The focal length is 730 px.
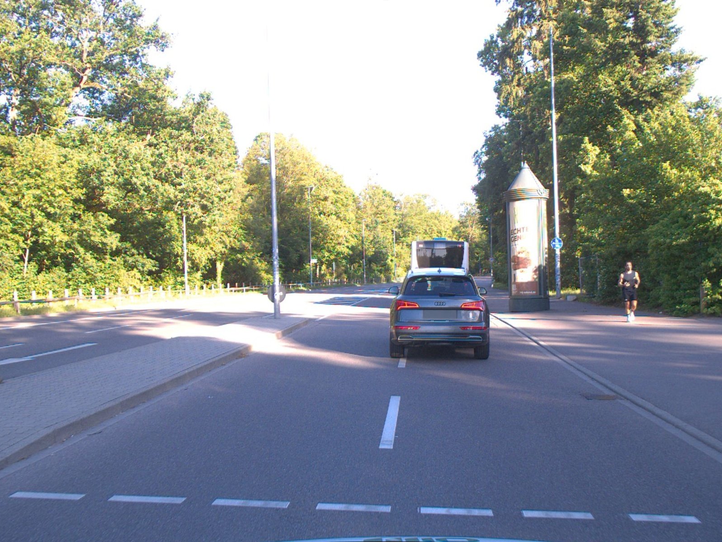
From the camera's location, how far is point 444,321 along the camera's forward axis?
12526 millimetres

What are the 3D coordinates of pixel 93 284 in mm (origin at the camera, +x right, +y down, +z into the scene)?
(-17775, 837, 49078)

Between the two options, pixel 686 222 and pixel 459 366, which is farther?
pixel 686 222

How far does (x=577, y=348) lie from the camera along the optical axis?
15138 mm

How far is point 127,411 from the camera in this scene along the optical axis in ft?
27.3

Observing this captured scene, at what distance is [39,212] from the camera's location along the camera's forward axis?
4820 cm

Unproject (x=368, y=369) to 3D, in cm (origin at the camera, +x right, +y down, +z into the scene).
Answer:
(13, 159, 1237)

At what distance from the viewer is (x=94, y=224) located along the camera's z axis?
4657 centimetres

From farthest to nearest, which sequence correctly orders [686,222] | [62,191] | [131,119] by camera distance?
[131,119]
[62,191]
[686,222]

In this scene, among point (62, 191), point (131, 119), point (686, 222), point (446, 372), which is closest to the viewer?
point (446, 372)

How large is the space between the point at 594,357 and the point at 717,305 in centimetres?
906

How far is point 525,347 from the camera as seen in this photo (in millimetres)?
15950

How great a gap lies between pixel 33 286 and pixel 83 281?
610 cm

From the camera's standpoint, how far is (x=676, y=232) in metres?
22.1

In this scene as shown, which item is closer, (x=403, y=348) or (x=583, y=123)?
(x=403, y=348)

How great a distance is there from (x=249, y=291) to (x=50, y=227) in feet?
109

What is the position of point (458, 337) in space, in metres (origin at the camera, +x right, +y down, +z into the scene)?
(1.68, 1.09, 12.48)

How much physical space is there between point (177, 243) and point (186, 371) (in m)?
50.6

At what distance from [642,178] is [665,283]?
6.47 m

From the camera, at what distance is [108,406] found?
8.11 m

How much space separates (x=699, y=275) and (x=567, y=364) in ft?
33.1

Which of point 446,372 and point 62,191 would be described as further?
point 62,191

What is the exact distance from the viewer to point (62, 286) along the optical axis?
47.1m
